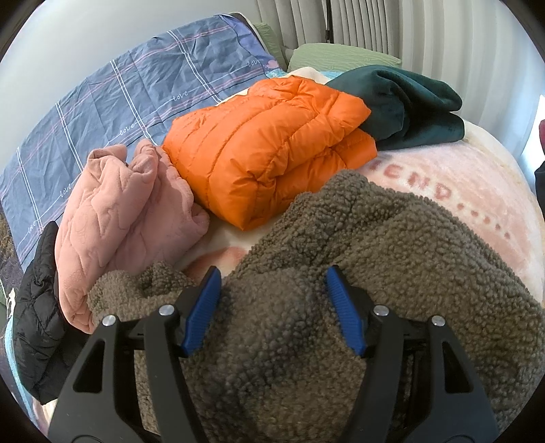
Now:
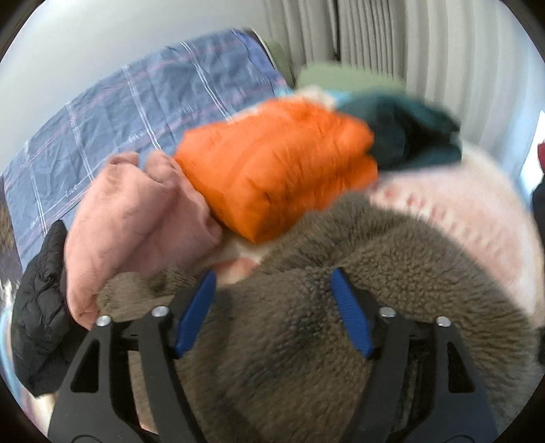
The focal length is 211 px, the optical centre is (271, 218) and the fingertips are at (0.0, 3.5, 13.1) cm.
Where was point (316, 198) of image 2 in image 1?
[310, 178]
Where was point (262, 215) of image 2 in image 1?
[250, 199]
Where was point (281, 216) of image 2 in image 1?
[272, 199]
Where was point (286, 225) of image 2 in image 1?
[278, 209]
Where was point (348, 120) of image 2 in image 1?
[342, 93]
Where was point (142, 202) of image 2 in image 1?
[123, 195]
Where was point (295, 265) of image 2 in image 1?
[287, 262]
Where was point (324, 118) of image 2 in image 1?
[315, 94]
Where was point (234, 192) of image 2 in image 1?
[219, 176]
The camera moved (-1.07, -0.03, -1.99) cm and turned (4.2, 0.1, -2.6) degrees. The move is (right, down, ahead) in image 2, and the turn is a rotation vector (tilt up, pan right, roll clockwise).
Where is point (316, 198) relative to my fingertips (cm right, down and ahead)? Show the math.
Match in image 1: (310, 178)
Lens distortion: small
Corrected for the turn = (310, 178) rotated by (-4.2, -0.1, 2.6) degrees = (311, 196)
Shift in x = 311 - 316 = -5 px, too small to triangulate
Depth ≈ 25.1 cm
Right of the camera = (x - centre x) · depth / focal length = (316 - 271) · 25.1 / 211 = 5.4 cm
Down from the camera = (y - centre y) · depth / focal length = (198 - 218) · 25.1 / 211 = -2.4 cm
From the fingertips = (right, down, depth) - fingertips = (5.4, -2.4, 25.1) - (0.0, 3.5, 13.1) = (5.4, -5.9, 12.0) cm
Would the fingertips close on that exact spot? no
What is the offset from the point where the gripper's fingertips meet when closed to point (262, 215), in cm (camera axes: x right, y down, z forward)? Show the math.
Match in image 1: (250, 199)
Lens distortion: small
Corrected for the turn = (250, 199) rotated by (-4.2, -0.1, 2.6) degrees = (250, 214)
Shift in x = 250 - 262 = -12 px
Pixels from centre = 250 - 271 = -21 px
Depth = (focal length · move right - pixels from centre · move ahead) / shift = (211 · (-1.07) - (-21) · (-1.99)) / (-12) = (-225.77 - 41.79) / (-12) = -267.56 / (-12) = 22.3 cm
Right of the camera = (x - centre x) · depth / focal length = (262 - 271) · 22.3 / 211 = -1.0 cm
Down from the camera = (y - centre y) · depth / focal length = (215 - 218) · 22.3 / 211 = -0.3 cm
From the fingertips = (right, down, depth) - fingertips = (-1.0, -0.3, 22.3) - (0.0, 3.5, 13.1) = (-1.0, -3.8, 9.2) cm
Would the fingertips close on that exact spot? no
